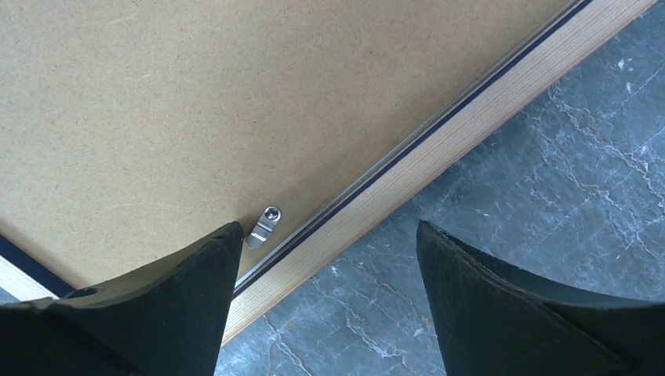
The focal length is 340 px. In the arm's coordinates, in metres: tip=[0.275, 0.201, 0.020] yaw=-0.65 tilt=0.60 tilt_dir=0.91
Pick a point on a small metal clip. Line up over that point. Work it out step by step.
Small metal clip: at (269, 219)
Going straight down, the gripper lands at: (328, 228)
Error right in the image ≈ -0.026 m
Error up in the image ≈ 0.003 m
Image right, in the arm's axes = (cos(yaw), sin(yaw)) = (cos(-0.65), sin(-0.65)) = (0.796, -0.605)
Image up, in the arm's axes = (-sin(yaw), cos(yaw)) = (0.605, 0.796)
Move = error right · image right + error up · image up = -0.026 · (0.796, -0.605) + 0.003 · (0.605, 0.796) = (-0.019, 0.018) m
Goal = tip + move = (0.275, 0.201) + (-0.019, 0.018) = (0.256, 0.219) m
Length of the move = √((-0.019)² + 0.018²) = 0.026 m
Lined up before moving (within 0.02 m)? 0.026 ≥ 0.02, so no
